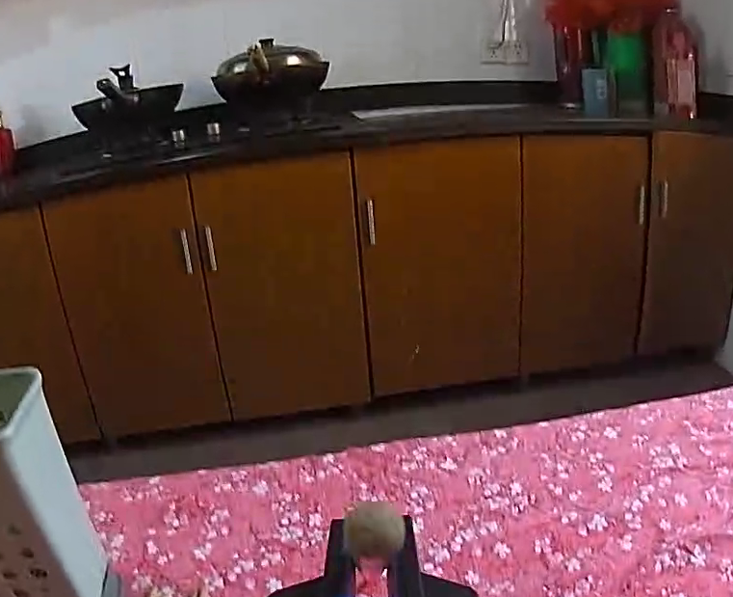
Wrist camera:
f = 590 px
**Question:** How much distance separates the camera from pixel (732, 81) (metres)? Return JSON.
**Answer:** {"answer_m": 1.47}

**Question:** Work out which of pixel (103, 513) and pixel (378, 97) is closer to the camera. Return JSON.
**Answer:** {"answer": "pixel (103, 513)"}

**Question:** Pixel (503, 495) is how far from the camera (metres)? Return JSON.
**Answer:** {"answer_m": 0.35}

